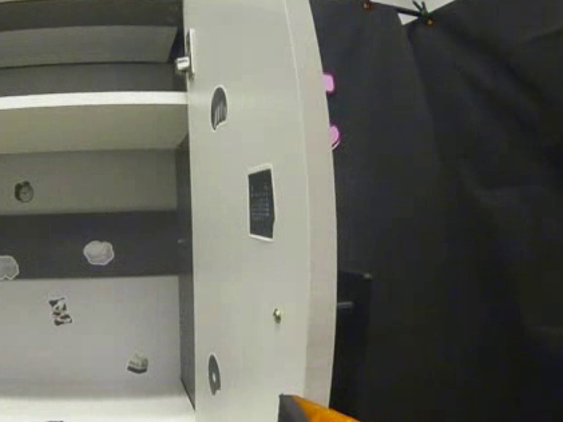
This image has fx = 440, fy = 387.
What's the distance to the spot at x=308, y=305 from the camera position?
Approx. 18.6 cm.

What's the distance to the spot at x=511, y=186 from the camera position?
Approx. 88.8 cm.

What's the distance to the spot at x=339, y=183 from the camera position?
Approx. 92.0 cm.

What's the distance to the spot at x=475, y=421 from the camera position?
Approx. 91.3 cm.

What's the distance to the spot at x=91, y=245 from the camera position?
Approx. 62.5 cm.

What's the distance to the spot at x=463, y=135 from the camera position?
Approx. 98.8 cm.

